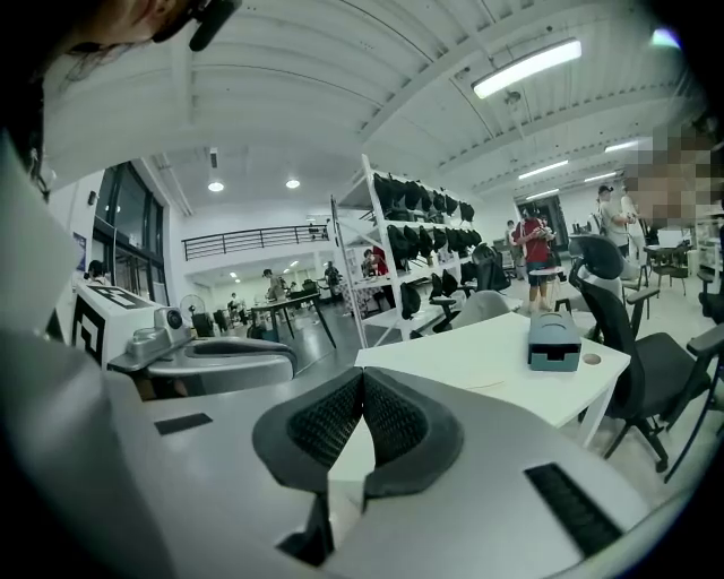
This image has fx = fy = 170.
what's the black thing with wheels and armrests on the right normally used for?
sitting at a desk
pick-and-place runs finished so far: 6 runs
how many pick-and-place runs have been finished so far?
6 runs have been finished so far.
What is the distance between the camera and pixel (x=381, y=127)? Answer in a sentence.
The depth is 1.60m.
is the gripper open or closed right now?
closed, tips touching
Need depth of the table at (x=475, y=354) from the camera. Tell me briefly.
Estimated at 0.53m.
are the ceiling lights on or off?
they're on
